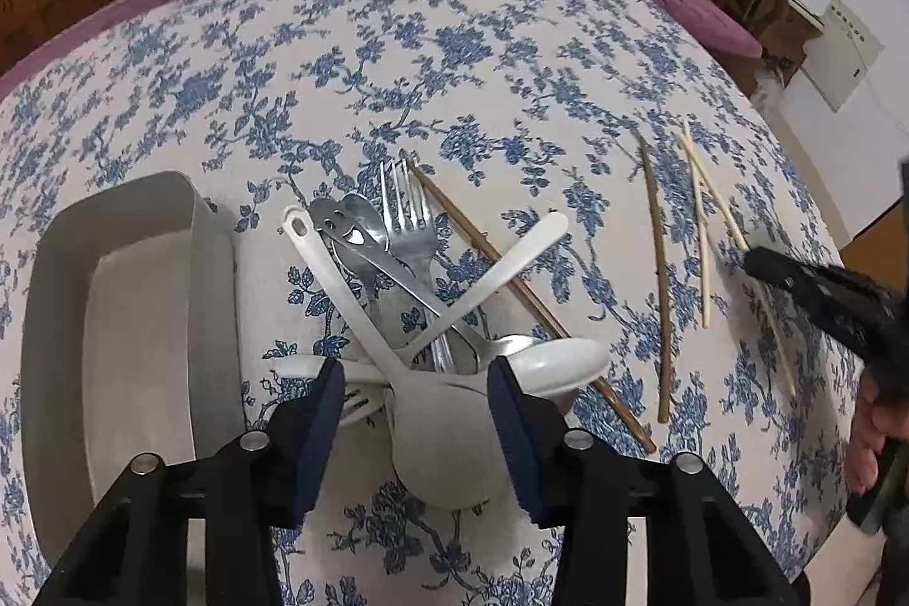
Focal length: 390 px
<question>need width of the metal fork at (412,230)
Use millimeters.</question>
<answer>The metal fork at (412,230) has a width of 26 mm.</answer>
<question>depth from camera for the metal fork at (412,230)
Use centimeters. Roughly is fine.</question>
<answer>The estimated depth of the metal fork at (412,230) from the camera is 21 cm.</answer>
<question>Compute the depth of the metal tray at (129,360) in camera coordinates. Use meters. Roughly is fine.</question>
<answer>In camera coordinates, the metal tray at (129,360) has a depth of 0.17 m.</answer>
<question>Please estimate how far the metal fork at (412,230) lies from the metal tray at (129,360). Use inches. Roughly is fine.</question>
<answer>Measured point to point, the metal fork at (412,230) and the metal tray at (129,360) are 7 in apart.</answer>
